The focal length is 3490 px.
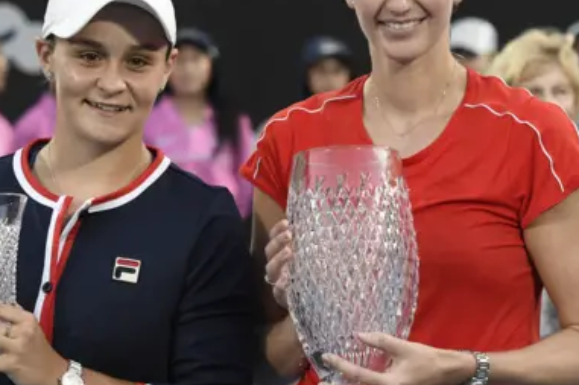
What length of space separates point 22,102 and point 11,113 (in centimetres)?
7

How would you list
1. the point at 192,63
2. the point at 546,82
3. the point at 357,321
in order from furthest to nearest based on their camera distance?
the point at 192,63
the point at 546,82
the point at 357,321

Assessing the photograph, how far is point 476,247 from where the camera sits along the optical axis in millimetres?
4441

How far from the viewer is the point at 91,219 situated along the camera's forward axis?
4818mm

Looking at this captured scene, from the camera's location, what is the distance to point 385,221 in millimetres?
4268

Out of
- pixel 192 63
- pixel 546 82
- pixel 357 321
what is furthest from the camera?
pixel 192 63

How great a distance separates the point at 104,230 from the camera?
4.81 m

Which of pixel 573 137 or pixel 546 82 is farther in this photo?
pixel 546 82

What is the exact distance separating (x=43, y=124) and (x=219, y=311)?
10.1 metres

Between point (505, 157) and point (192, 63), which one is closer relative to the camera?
point (505, 157)

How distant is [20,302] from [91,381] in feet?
0.72

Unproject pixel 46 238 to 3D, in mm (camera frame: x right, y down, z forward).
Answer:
(-331, 62, 4759)

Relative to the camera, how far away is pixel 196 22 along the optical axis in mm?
15950

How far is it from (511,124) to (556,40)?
2923mm

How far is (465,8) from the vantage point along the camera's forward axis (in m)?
15.8

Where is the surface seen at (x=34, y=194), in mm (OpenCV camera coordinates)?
(-355, 2, 4860)

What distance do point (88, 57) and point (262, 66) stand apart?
11257 millimetres

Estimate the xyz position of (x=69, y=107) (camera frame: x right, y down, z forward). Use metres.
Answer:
(-0.31, -0.12, 4.84)

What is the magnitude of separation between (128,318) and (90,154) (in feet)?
1.02

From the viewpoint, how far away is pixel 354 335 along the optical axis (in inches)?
166

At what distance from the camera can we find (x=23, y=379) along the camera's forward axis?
438 centimetres

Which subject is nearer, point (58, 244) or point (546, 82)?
point (58, 244)

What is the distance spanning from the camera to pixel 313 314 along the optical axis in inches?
169
